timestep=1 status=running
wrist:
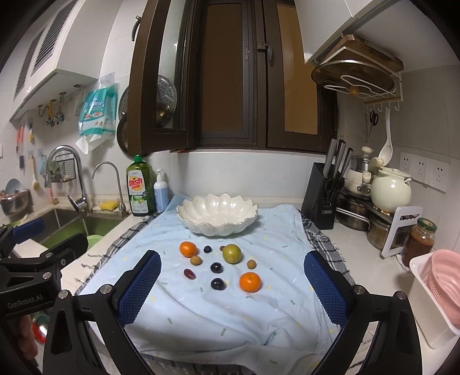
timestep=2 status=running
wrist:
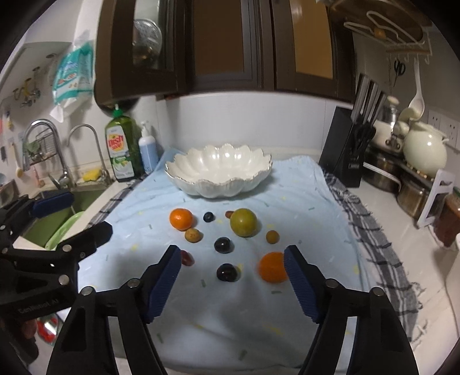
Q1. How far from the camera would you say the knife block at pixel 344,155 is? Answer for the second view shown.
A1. Roughly 0.42m

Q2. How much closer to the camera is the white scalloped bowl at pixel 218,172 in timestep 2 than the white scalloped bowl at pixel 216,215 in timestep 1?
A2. 0.15m

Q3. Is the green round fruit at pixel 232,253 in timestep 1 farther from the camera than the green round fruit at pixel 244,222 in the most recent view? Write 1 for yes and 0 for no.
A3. 1

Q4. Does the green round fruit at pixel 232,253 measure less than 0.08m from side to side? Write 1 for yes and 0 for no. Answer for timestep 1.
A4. 1

